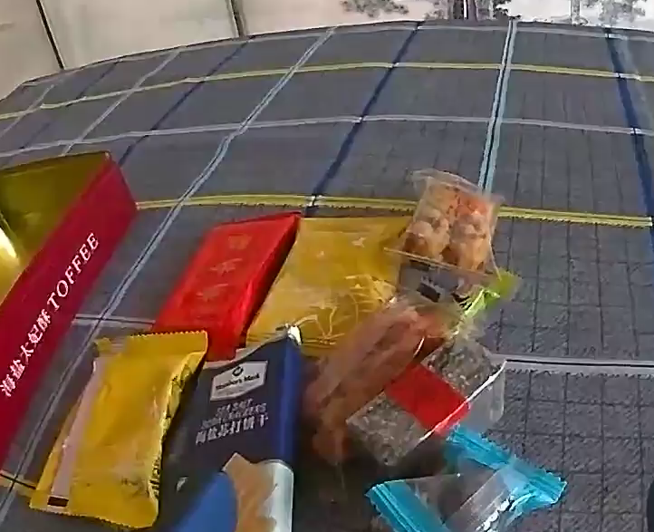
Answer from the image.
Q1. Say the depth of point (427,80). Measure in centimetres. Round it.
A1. 47

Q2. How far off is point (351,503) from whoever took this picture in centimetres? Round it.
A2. 20

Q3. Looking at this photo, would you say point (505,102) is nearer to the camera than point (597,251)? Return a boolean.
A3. false

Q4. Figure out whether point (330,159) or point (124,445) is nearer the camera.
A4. point (124,445)

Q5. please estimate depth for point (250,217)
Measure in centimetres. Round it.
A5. 35

